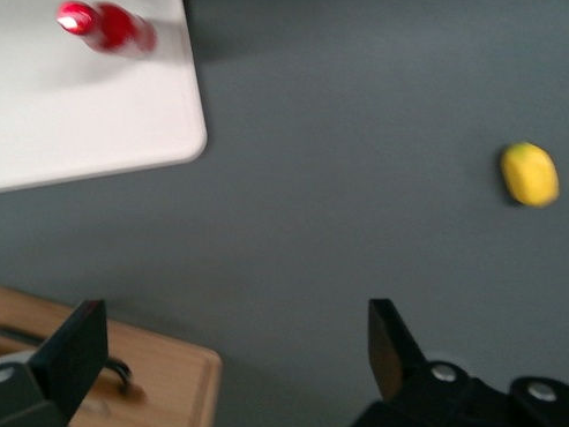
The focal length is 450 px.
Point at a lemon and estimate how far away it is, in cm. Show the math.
Location: (529, 173)
Edges: (521, 142), (537, 206)
Span in pixels = √((537 - 521)² + (206 - 142)²) = 66 px
Physical span ≈ 8.1 cm
Depth = focal length × physical span / span in pixels = 450 × 8.1 / 66 = 55.2 cm
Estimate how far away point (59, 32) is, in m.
0.551
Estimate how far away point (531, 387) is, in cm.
9.0
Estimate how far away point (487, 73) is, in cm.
56.3
